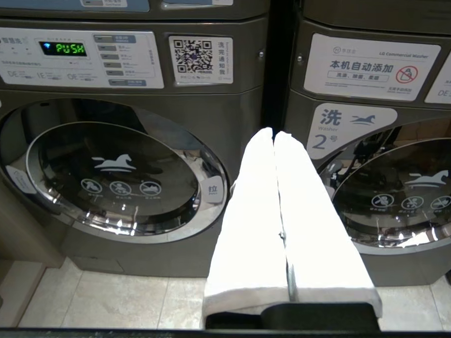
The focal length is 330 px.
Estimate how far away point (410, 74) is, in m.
0.52
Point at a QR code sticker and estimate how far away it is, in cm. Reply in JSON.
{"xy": [194, 50], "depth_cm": 52.1}
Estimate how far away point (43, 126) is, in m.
0.68
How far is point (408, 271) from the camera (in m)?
1.09
